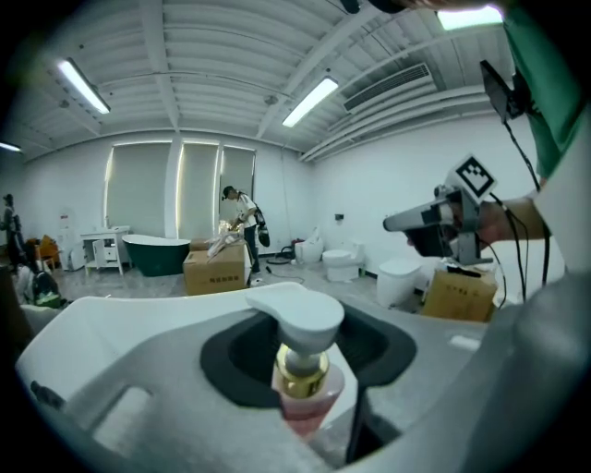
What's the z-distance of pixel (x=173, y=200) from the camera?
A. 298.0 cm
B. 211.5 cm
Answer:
B
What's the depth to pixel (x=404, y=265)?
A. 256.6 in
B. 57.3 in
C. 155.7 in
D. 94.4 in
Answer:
B
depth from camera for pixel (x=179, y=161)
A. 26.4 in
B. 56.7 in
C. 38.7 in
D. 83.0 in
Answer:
D
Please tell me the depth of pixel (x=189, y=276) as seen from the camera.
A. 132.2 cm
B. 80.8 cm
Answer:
A
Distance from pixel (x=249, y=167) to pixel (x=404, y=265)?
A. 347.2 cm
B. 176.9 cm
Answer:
A
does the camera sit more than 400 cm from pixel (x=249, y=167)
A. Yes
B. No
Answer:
B
